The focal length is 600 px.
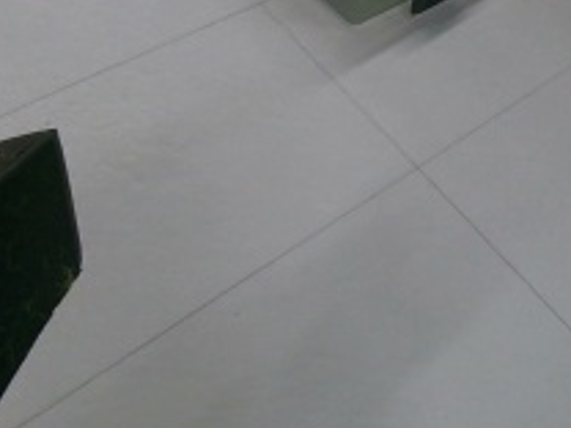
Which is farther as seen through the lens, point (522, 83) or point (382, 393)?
point (522, 83)

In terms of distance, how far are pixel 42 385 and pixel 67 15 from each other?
0.136 meters

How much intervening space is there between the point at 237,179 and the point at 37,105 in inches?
2.86

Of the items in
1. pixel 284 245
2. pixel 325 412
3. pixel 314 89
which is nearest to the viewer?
pixel 325 412

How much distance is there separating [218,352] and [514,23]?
6.94 inches

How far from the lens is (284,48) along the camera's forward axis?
0.223 m

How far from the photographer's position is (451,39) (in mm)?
230

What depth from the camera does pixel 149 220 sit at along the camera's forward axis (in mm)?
185

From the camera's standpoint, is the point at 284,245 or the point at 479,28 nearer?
the point at 284,245

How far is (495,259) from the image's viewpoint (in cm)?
18.4

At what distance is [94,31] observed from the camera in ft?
0.726

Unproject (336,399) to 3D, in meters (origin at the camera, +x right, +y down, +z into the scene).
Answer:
(0.014, 0.050, 0.161)

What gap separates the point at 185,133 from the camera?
0.201 m

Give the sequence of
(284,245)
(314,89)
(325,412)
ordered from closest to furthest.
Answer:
(325,412)
(284,245)
(314,89)

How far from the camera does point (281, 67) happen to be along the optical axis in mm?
218

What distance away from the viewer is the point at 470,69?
0.223 metres

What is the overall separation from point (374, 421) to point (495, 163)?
0.098m

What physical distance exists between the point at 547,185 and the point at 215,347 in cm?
12.3

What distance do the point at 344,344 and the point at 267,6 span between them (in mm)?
137

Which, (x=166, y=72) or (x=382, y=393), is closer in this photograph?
(x=382, y=393)

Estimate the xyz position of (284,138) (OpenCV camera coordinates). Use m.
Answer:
(0.000, -0.026, 0.203)

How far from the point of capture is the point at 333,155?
0.200 m

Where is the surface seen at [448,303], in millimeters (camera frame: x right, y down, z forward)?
(49, 27, 176)
